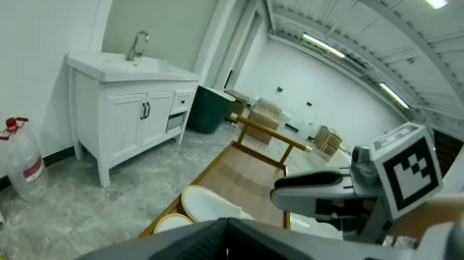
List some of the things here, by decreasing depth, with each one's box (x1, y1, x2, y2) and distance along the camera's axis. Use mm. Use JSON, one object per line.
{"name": "cardboard box", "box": [314, 126, 330, 149], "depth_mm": 3890}
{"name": "cardboard box", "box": [327, 133, 342, 149], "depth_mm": 3517}
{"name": "cardboard box", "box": [225, 89, 249, 120], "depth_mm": 2830}
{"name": "cardboard box", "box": [247, 110, 278, 144], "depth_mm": 2576}
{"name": "dark green bin", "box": [187, 85, 235, 133], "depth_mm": 1881}
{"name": "white sink cabinet", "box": [67, 53, 199, 187], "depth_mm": 743}

